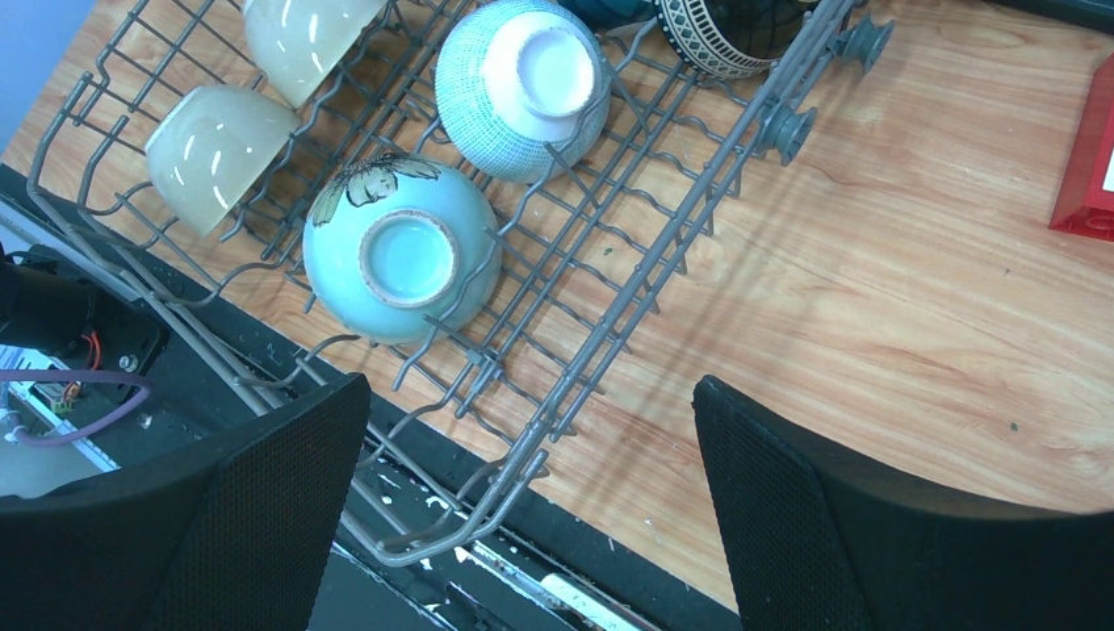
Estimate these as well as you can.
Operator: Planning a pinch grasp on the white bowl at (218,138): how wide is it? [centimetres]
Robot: 6.8 centimetres
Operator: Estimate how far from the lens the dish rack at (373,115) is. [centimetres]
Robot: 45.0 centimetres
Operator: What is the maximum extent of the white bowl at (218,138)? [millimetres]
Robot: 96 millimetres
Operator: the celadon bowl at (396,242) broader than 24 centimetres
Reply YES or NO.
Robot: NO
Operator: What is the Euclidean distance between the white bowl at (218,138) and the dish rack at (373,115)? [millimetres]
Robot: 120 millimetres
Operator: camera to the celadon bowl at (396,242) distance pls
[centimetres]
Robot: 29.8 centimetres
